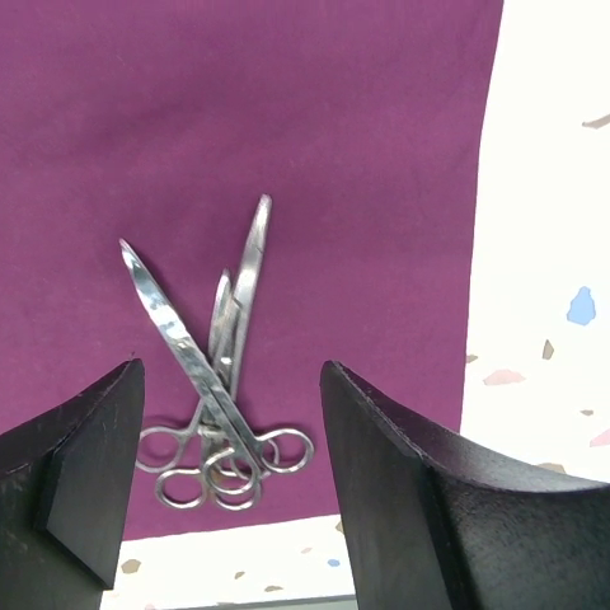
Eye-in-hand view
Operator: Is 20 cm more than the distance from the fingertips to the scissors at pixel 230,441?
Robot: Yes
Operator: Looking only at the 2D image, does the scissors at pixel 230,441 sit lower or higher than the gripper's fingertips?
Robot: Lower
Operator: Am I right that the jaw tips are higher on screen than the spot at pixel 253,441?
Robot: Yes
